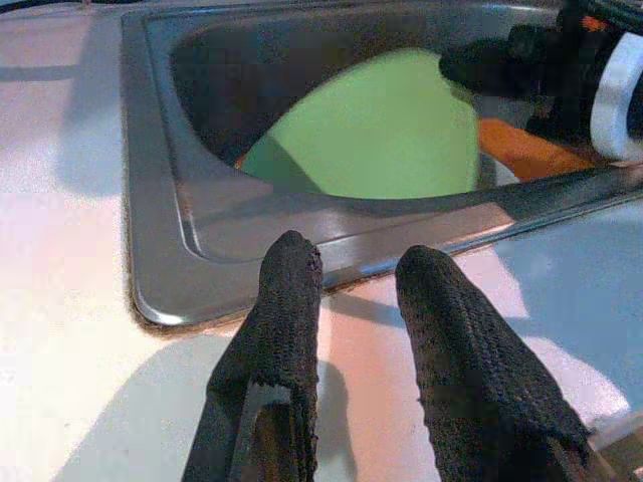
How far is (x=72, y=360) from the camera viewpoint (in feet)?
0.400

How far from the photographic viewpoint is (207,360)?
0.401 ft

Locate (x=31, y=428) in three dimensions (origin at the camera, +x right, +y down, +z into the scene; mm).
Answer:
(-78, 48, 109)

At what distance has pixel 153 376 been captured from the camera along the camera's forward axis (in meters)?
0.119

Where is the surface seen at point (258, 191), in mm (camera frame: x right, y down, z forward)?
(-29, -24, 179)

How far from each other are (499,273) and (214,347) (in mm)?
107

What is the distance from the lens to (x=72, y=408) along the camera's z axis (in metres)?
0.112

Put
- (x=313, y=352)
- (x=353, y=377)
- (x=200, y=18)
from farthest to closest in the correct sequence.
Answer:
(x=200, y=18) > (x=353, y=377) > (x=313, y=352)

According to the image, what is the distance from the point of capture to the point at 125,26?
13.53 inches

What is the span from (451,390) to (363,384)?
5.4 centimetres

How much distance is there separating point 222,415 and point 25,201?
167 millimetres

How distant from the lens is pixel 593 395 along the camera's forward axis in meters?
0.126

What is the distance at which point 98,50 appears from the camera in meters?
0.307

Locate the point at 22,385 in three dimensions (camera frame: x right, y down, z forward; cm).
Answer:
(-8.7, 3.9, 11.6)

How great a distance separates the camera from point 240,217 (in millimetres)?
165

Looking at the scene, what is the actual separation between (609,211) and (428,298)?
0.156 meters

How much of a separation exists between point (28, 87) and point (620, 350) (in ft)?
1.111

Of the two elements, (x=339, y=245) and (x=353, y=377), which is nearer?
(x=353, y=377)

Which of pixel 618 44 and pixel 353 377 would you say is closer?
pixel 353 377

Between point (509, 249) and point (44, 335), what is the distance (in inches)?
6.68

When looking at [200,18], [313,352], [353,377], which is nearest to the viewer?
[313,352]

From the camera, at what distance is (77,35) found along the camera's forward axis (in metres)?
0.330
